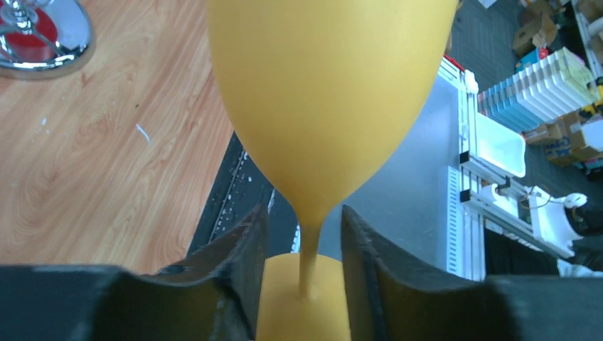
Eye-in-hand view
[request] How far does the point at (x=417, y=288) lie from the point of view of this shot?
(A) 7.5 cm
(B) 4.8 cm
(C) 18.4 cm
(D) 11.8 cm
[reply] B
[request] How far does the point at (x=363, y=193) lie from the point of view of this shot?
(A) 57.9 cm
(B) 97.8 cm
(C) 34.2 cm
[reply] A
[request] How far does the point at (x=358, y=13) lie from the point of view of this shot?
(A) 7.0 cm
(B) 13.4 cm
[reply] A
